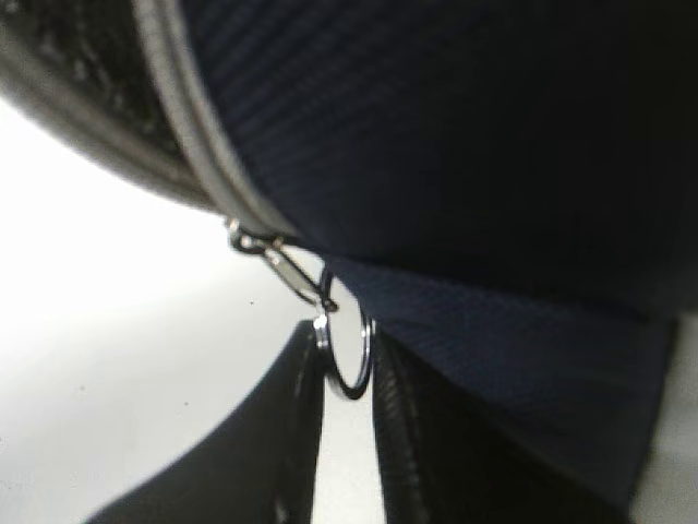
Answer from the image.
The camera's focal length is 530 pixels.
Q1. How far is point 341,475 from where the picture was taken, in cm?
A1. 15.4 cm

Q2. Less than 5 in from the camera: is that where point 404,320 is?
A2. Yep

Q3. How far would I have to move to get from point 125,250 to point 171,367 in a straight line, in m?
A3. 0.063 m

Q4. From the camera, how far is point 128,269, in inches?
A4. 8.7 in

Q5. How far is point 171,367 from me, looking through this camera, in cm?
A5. 18.9 cm

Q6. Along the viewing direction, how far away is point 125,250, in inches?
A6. 8.9 in

